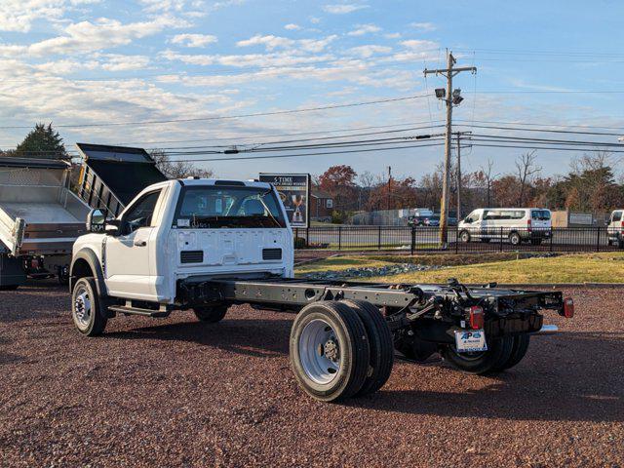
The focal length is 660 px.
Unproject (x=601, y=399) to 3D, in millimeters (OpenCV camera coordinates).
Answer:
(2741, 1567, 6254)

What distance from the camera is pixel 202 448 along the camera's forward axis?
16.3ft

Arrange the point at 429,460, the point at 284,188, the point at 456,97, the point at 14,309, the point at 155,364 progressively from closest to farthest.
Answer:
1. the point at 429,460
2. the point at 155,364
3. the point at 14,309
4. the point at 284,188
5. the point at 456,97

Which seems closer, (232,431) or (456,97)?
(232,431)

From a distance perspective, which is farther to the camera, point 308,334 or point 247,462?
point 308,334

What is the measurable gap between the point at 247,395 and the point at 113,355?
103 inches

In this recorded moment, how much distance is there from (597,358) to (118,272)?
6270mm

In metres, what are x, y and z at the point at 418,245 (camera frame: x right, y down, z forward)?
(5.32, 0.56, 32.88)

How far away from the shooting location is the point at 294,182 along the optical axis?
3123 cm

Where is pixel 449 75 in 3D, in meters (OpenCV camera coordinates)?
(8.34, -9.58, 39.88)

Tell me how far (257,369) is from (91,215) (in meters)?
3.58

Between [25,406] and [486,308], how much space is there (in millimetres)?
4296

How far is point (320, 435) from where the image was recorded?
523 cm

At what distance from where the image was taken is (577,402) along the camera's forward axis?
6156 mm

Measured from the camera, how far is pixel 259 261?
8.92 meters

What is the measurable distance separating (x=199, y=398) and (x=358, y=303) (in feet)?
5.78

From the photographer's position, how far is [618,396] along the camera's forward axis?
20.8 feet

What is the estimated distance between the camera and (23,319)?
36.9 ft

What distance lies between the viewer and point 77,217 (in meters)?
16.8

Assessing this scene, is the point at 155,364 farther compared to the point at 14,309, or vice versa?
the point at 14,309

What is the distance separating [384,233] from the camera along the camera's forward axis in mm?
48188

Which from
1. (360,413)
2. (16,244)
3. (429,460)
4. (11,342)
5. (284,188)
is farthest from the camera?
(284,188)

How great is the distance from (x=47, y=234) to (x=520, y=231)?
27140mm
